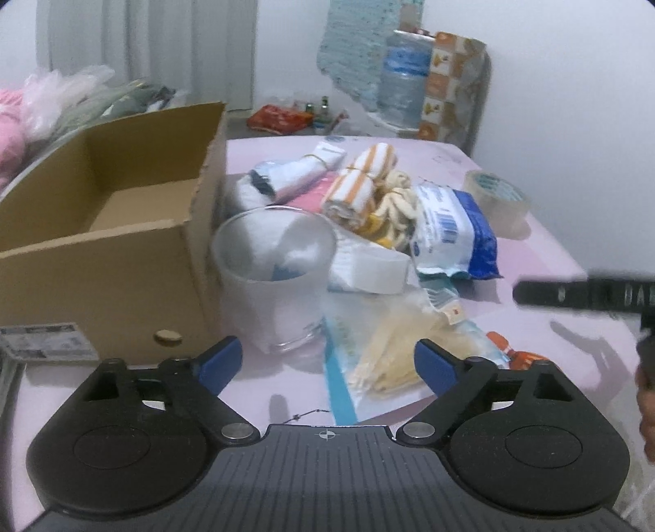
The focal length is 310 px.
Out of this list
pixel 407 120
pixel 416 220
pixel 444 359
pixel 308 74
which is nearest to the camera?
pixel 444 359

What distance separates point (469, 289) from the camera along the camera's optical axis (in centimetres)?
27.3

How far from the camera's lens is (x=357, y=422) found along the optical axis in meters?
0.172

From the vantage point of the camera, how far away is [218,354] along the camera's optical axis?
0.108 meters

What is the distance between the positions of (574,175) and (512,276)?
670 mm

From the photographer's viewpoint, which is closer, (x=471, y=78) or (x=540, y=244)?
(x=540, y=244)

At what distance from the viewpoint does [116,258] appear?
0.124m

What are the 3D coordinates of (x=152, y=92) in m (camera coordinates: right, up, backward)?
(-0.583, 0.585, -0.763)

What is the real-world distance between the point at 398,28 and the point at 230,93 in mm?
1936

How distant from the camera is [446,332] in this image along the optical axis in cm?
22.2

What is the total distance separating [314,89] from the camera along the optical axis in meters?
2.288

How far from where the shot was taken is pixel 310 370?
201 mm

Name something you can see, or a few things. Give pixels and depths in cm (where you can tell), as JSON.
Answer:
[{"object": "frosted glass", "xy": [274, 278]}, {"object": "cardboard box", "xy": [102, 262], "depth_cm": 12.3}]

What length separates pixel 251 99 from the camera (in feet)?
7.927

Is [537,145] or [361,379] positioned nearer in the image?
[361,379]

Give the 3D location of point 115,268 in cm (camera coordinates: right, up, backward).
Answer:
(-10.7, 0.1, -12.7)

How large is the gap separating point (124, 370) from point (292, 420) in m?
0.120

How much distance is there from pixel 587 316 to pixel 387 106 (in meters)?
1.120
